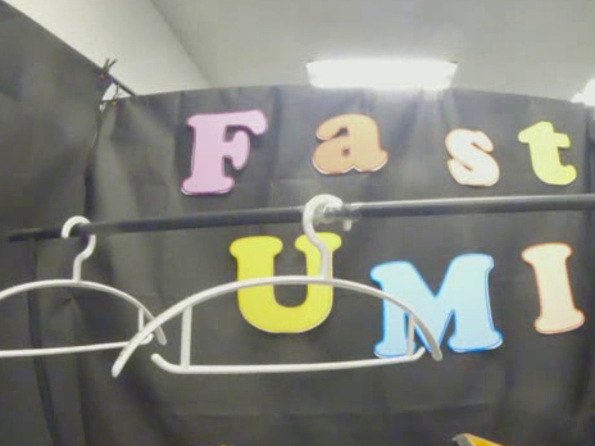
What distance is the rail at (418, 209) from the camera at?
~1.5 ft

what is distance between the rail at (418, 209) and point (328, 50)
~9.3 ft

Which sits closer to the camera, point (164, 77) or point (366, 321), in this frame?
Point (366, 321)

Identify whichever of point (394, 1) and point (328, 50) lies farther from the camera.
Point (328, 50)

What's the straight distance from point (272, 260) over to point (509, 0)?
~7.5 ft

